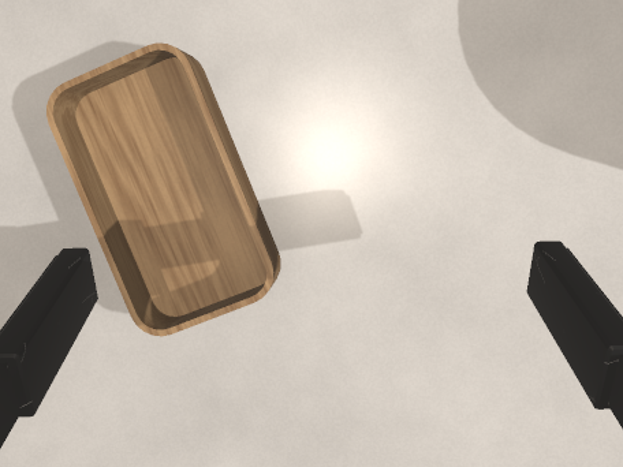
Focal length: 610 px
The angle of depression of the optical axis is 81 degrees.
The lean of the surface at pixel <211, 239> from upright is 90 degrees.
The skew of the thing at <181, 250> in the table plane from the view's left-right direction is 68 degrees.
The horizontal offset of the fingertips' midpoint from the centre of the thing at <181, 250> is 1.8 in.
